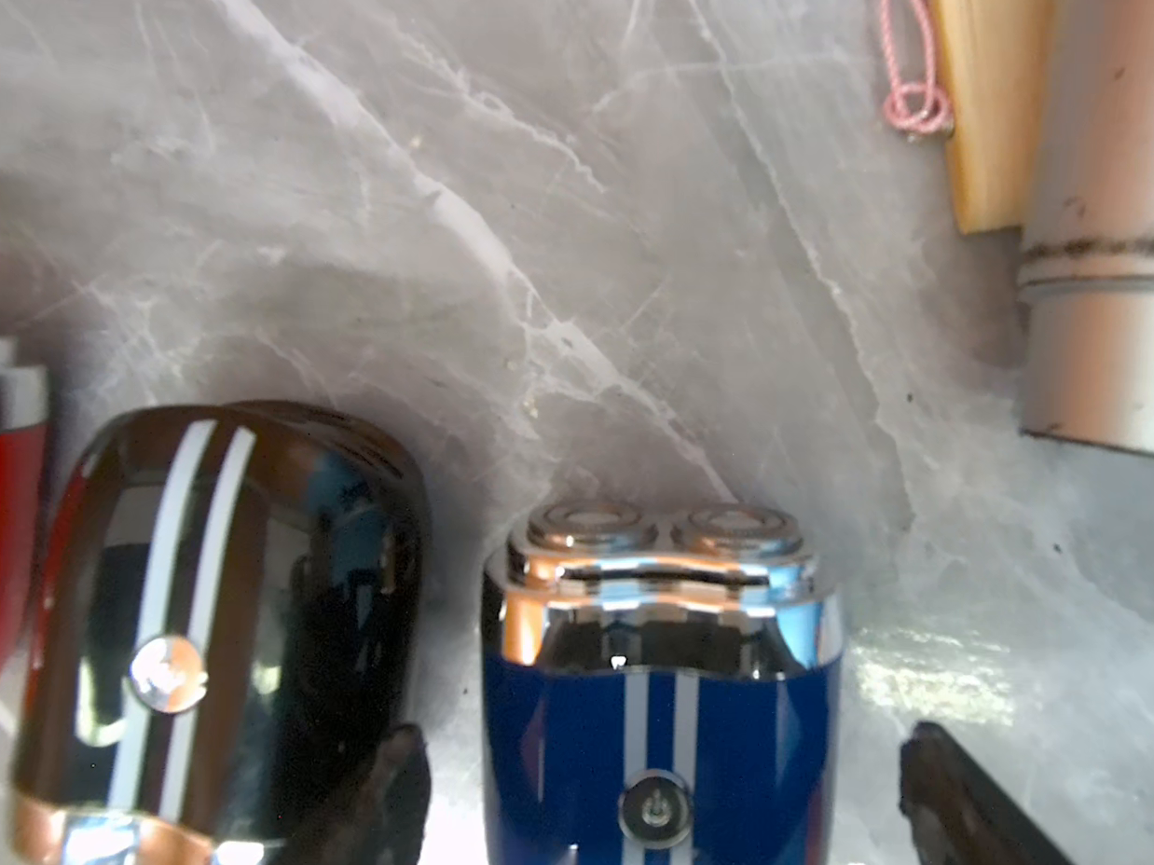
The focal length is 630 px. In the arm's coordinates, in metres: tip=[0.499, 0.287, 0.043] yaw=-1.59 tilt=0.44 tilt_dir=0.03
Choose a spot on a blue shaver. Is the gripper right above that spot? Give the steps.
Blue shaver: at (659, 625)
Spot straight below the gripper: (670, 758)
Offset right in the picture: about -0.001 m
Offset up in the picture: about 0.022 m
Picture right, in the arm's axes = (cos(yaw), sin(yaw)) = (cos(-1.59), sin(-1.59)) = (-0.019, -1.000)
Picture up, in the arm's axes = (-sin(yaw), cos(yaw)) = (1.000, -0.019)
Move = offset right * picture right + offset up * picture up = -0.001 * (-0.019, -1.000) + 0.022 * (1.000, -0.019) = (0.022, 0.001) m
Goal = tip + move = (0.499, 0.287) + (0.022, 0.001) = (0.521, 0.288) m
Length of the move = sqrt(0.022^2 + 0.001^2) = 0.022 m
Lined up (within 0.02 m)? 0.022 >= 0.02, so no
